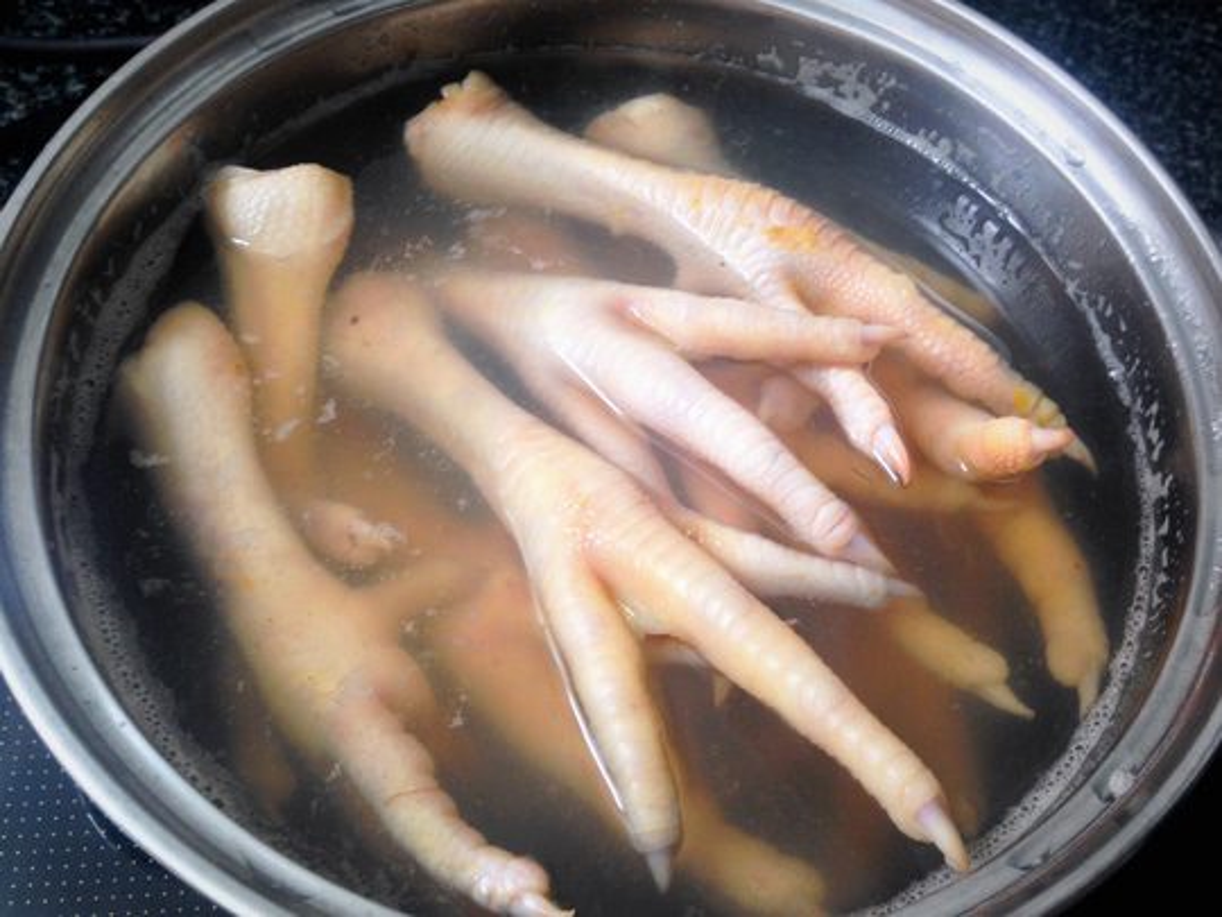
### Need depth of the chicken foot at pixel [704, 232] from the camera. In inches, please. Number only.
14.6

